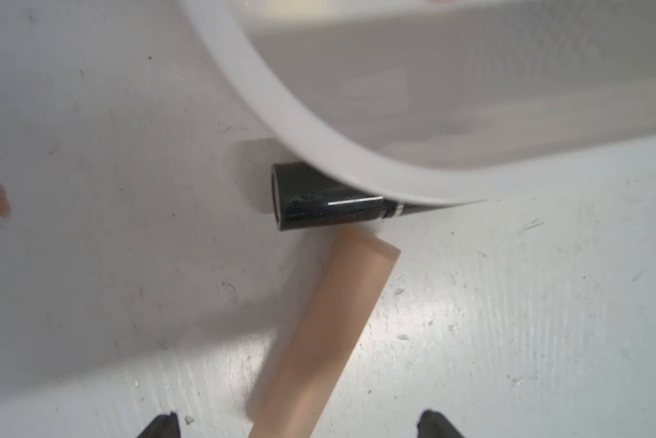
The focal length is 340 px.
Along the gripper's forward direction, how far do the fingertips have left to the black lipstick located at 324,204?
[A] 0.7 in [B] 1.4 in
[B] 1.4 in
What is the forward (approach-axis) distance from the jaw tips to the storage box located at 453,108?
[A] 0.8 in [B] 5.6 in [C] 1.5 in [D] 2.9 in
[D] 2.9 in
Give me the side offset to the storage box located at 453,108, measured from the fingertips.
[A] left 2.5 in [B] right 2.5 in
[B] right 2.5 in
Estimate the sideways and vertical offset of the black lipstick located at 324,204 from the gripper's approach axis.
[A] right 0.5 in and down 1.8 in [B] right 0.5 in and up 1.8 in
[B] right 0.5 in and up 1.8 in
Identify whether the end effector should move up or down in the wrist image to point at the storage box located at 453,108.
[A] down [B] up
[B] up
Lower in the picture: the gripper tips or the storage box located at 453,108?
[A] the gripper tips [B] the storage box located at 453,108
[A] the gripper tips
